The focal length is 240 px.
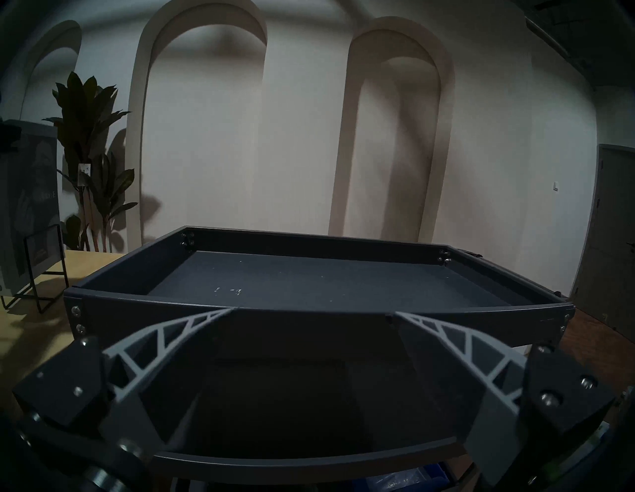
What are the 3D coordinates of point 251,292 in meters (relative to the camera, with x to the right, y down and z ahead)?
(-0.099, 0.073, 0.378)

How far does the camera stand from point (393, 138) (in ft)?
5.565

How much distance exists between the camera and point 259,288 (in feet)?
1.293

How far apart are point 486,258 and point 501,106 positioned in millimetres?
1212

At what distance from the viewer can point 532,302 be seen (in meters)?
0.364

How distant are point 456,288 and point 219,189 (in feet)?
5.027

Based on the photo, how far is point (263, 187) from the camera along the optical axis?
146.5 centimetres

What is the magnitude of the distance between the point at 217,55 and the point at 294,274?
1693 mm

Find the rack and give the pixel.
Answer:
(45,271)

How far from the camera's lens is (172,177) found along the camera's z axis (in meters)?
1.535

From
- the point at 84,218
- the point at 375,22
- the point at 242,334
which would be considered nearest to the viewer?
the point at 242,334

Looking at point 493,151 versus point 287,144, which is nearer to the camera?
point 287,144

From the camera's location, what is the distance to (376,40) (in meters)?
1.500

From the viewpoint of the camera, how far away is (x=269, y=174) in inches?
57.18

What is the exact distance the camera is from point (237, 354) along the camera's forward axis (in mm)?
230

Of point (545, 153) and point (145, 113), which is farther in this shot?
point (545, 153)

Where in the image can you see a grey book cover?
(31, 206)

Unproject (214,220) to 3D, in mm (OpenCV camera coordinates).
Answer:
(-693, -178, 1646)

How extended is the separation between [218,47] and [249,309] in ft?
6.121
